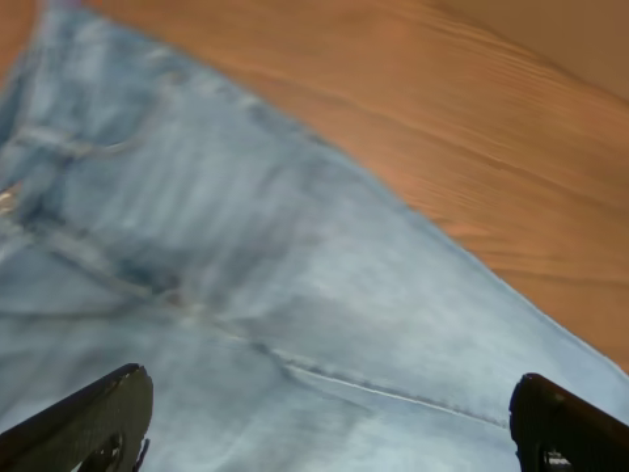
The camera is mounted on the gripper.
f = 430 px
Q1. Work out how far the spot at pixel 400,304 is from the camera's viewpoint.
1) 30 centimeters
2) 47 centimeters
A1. 2

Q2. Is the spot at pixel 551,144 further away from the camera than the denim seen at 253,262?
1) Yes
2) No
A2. 1

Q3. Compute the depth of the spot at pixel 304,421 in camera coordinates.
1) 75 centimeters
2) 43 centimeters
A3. 2

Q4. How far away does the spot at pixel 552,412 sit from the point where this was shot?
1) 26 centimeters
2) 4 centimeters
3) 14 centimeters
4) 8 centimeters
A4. 4

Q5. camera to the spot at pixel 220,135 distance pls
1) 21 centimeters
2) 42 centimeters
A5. 2

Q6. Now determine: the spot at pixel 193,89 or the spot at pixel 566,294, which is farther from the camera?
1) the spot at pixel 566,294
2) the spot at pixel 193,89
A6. 1

